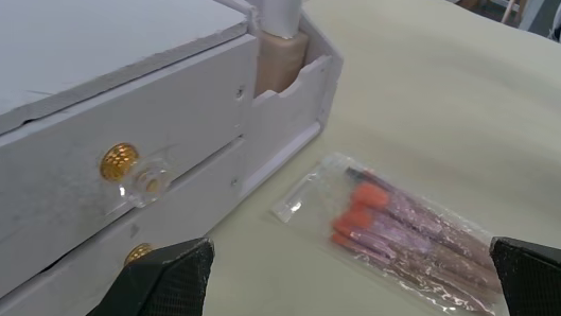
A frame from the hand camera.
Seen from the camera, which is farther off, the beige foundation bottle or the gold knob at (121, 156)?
The beige foundation bottle

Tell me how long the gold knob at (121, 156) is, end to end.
1.4 centimeters

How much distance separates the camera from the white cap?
24.7 centimeters

